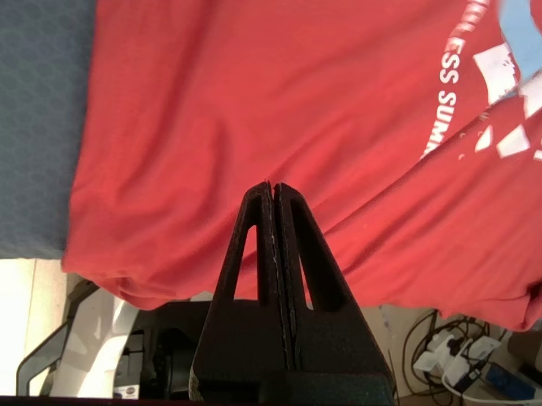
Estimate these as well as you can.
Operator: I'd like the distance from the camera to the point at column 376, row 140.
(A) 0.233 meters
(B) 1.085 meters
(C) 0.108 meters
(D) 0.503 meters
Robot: (A) 0.233 meters
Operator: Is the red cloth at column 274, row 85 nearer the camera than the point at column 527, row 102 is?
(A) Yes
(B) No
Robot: (A) Yes
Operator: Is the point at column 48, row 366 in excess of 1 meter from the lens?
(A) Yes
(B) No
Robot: (B) No
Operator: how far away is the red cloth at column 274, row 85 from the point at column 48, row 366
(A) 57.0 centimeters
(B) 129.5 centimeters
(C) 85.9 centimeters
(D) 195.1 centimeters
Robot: (A) 57.0 centimeters
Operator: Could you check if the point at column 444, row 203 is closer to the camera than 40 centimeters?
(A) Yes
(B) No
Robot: (A) Yes
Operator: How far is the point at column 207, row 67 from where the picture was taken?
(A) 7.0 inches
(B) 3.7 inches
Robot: (A) 7.0 inches
